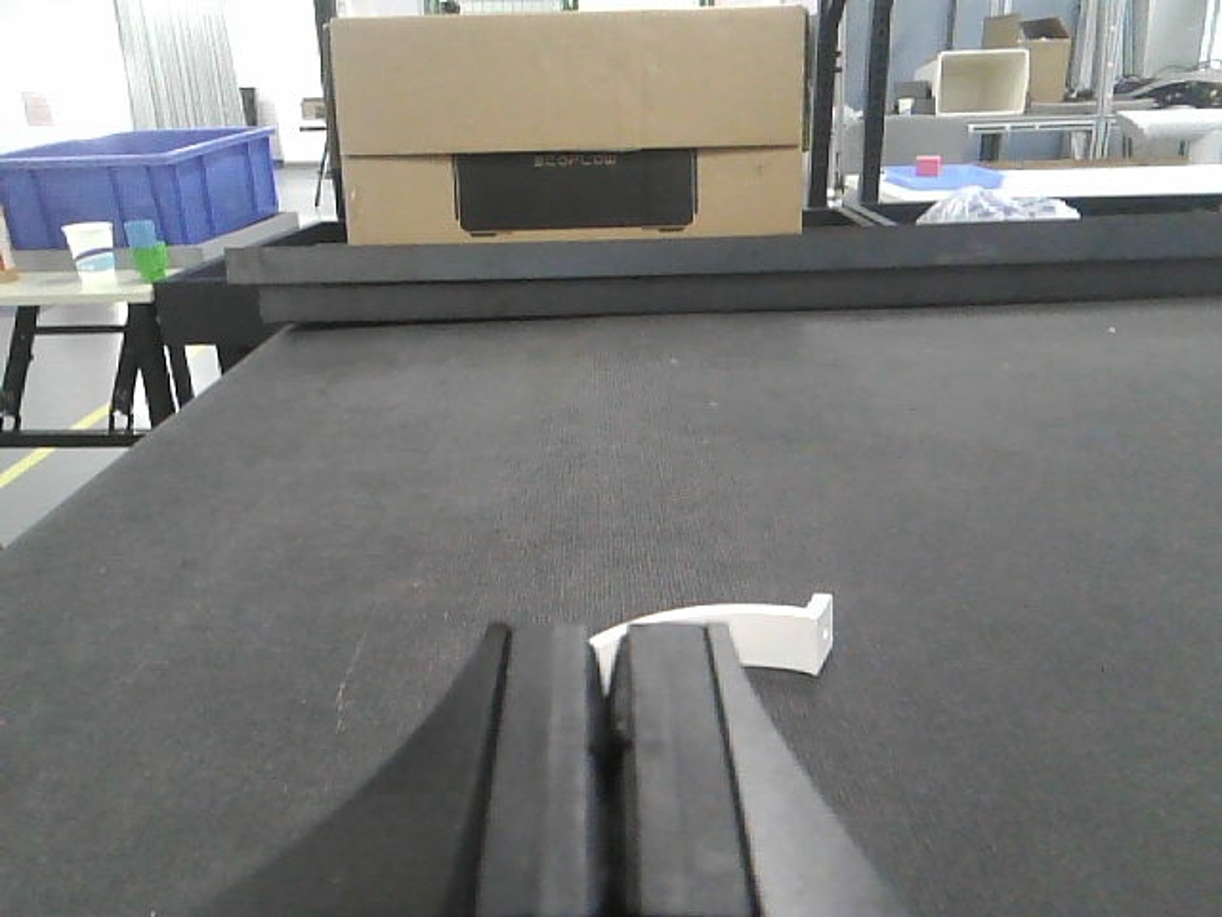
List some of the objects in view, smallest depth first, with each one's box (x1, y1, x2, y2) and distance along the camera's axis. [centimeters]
white curved plastic part: [590, 594, 834, 690]; 38.1 cm
cardboard box: [330, 8, 806, 245]; 91.1 cm
green cup: [132, 241, 170, 283]; 135.6 cm
white paper cup: [61, 222, 116, 285]; 137.1 cm
blue plastic crate: [0, 128, 279, 250]; 150.6 cm

